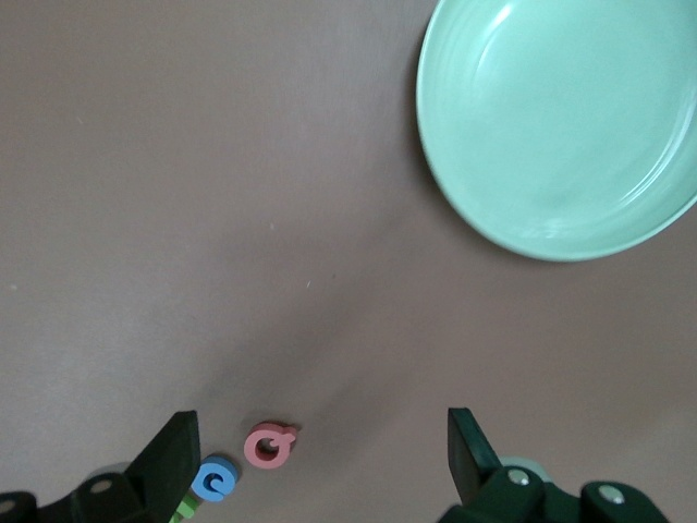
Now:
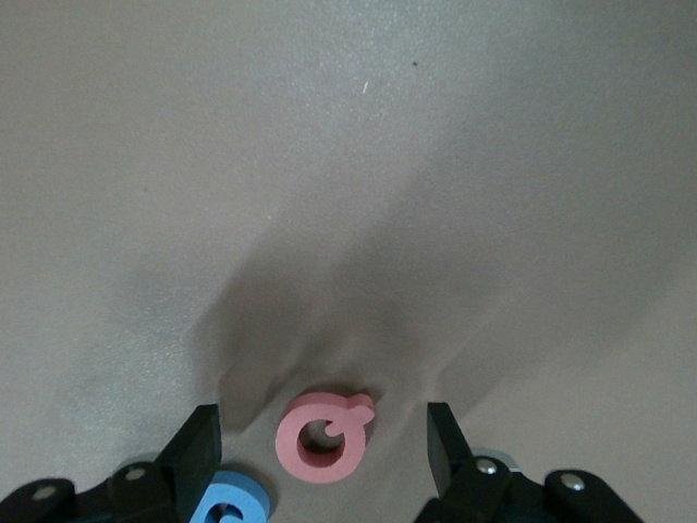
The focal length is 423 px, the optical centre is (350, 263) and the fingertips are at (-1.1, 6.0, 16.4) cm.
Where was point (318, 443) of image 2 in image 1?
[266, 448]
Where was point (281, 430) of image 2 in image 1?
[248, 441]
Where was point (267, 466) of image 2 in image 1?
[238, 457]
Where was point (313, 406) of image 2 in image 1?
[265, 431]
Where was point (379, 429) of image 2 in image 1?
[298, 445]
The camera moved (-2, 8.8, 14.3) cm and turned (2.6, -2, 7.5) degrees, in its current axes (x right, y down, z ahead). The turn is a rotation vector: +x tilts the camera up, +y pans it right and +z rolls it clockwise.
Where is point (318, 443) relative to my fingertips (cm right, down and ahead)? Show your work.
In image 1: (266, 448)
Lens distortion: small, but the point shifts too little to triangulate reliably
Depth by eye ~ 16.1 cm
Right of the camera = (x - centre x) * depth / focal length = (318 - 350) * 16.1 / 423 = -1.2 cm
Down from the camera = (y - centre y) * depth / focal length = (443 - 263) * 16.1 / 423 = 6.9 cm
Offset = (right, down, depth) - fingertips = (-1.2, 6.9, 16.1) - (-1.1, 6.0, 16.4) = (-0.1, 0.9, -0.3) cm
Between the fingers? yes
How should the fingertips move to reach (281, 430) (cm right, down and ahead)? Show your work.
In image 1: (248, 441)
Lens distortion: too large to triangulate
Depth by eye ~ 15.3 cm
Right of the camera = (x - centre x) * depth / focal length = (281 - 350) * 15.3 / 423 = -2.5 cm
Down from the camera = (y - centre y) * depth / focal length = (430 - 263) * 15.3 / 423 = 6.0 cm
Offset = (right, down, depth) - fingertips = (-2.5, 6.0, 15.3) - (-1.1, 6.0, 16.4) = (-1.4, 0.0, -1.1) cm
Between the fingers? yes
